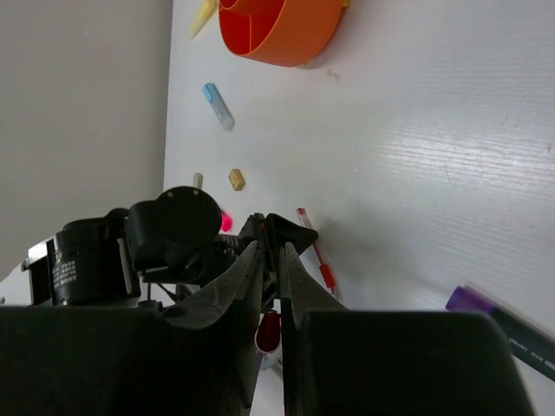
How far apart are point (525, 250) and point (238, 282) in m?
0.265

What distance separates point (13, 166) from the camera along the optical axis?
71.7 cm

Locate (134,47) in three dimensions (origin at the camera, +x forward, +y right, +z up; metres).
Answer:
(0.799, -0.356, 0.375)

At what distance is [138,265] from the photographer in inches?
11.32

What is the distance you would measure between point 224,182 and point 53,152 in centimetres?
43.2

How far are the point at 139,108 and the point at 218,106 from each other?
336 millimetres

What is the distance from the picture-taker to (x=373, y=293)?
38.2cm

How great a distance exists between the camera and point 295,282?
95 mm

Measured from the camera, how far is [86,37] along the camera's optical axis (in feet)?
2.420

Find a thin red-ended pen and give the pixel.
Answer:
[267,331]

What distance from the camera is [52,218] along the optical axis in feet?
2.572

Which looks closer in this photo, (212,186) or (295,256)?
(295,256)

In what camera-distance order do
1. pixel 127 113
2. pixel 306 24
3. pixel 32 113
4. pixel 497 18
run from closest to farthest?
1. pixel 497 18
2. pixel 306 24
3. pixel 32 113
4. pixel 127 113

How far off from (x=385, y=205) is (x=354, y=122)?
0.103 metres

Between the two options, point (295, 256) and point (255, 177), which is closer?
point (295, 256)

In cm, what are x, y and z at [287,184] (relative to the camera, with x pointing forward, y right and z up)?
(48.9, 0.3, 3.1)

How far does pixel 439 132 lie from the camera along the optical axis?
31.6cm

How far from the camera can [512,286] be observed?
274 mm
